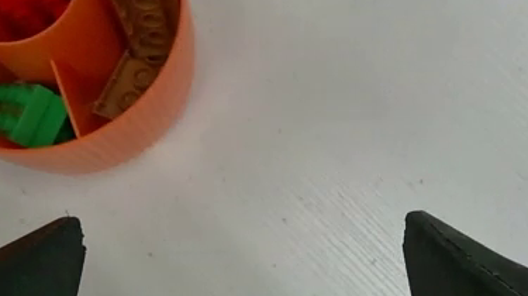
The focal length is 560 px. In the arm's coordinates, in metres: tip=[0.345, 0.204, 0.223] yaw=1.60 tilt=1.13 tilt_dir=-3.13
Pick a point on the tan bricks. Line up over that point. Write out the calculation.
Tan bricks: pixel (140, 24)
Going straight down, the gripper lands at: (246, 269)
Error right in the picture: about -0.056 m
Error up in the picture: about 0.125 m
Picture right, in the arm's axes = (cos(yaw), sin(yaw)) = (cos(1.60), sin(1.60)) = (-0.029, 1.000)
Picture up, in the arm's axes = (-sin(yaw), cos(yaw)) = (-1.000, -0.029)
Move = error right * picture right + error up * picture up = -0.056 * (-0.029, 1.000) + 0.125 * (-1.000, -0.029) = (-0.123, -0.060) m
Target = tip + move = (0.345, 0.204) + (-0.123, -0.060) = (0.222, 0.144) m
Length of the move = sqrt((-0.123)^2 + (-0.060)^2) = 0.137 m
Lined up before moving (within 0.02 m)? 0.137 >= 0.02, so no
